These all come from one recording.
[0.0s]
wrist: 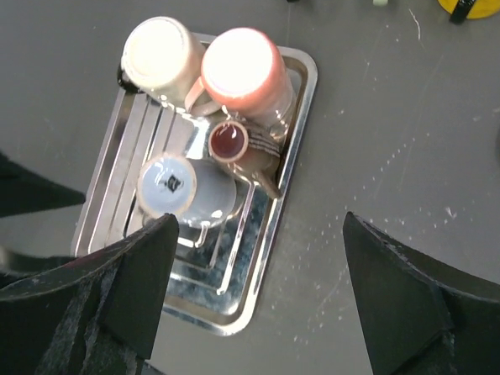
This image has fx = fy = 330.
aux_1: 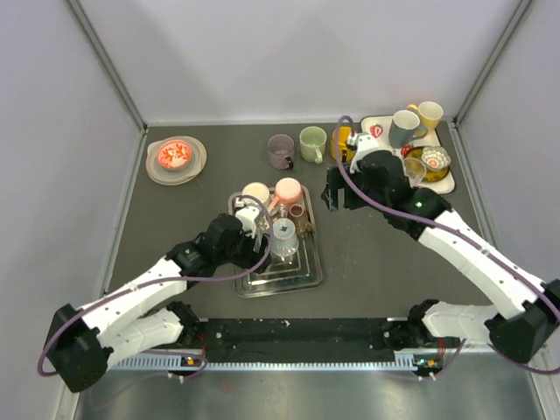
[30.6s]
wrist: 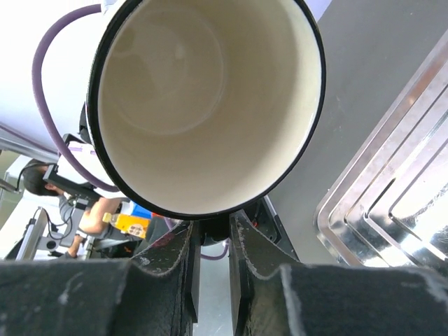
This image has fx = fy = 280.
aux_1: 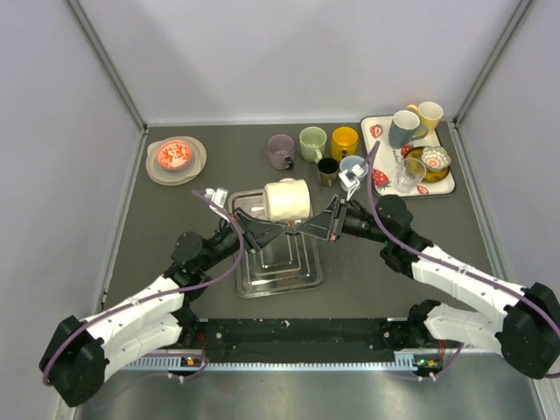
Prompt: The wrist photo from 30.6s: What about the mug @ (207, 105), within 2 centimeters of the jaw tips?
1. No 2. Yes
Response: 1

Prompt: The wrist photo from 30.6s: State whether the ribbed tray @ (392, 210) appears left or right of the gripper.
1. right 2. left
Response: 1

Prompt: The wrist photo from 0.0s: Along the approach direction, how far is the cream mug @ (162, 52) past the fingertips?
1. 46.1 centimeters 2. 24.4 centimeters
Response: 2

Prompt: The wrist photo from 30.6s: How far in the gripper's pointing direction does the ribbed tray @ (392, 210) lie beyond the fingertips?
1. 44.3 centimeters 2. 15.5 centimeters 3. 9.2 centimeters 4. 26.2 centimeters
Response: 3

